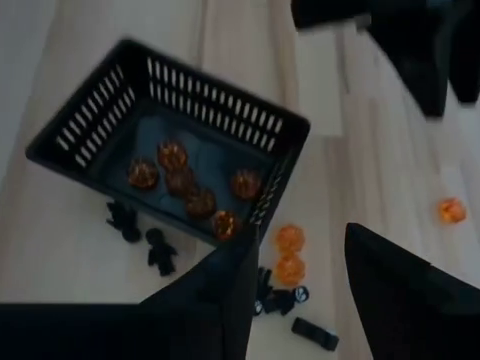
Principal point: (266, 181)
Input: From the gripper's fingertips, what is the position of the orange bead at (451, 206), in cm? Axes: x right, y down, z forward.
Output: (15.3, 0.3, 18.1)
